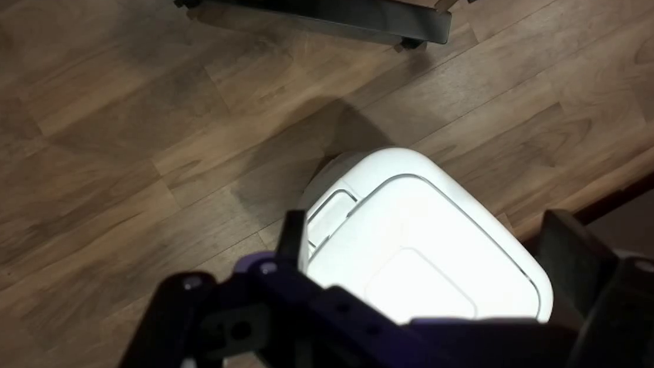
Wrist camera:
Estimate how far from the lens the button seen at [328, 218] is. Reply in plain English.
Depth: 23.3 inches.
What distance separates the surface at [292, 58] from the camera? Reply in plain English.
Looks like 45.4 inches.
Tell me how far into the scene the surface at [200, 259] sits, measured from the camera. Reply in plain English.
About 48.0 inches from the camera.
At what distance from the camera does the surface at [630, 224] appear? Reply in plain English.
41.9 inches or so.
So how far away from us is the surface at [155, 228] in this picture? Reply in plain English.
Depth: 47.6 inches.
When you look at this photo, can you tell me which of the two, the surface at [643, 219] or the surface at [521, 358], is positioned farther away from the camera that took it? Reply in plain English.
That would be the surface at [643, 219].
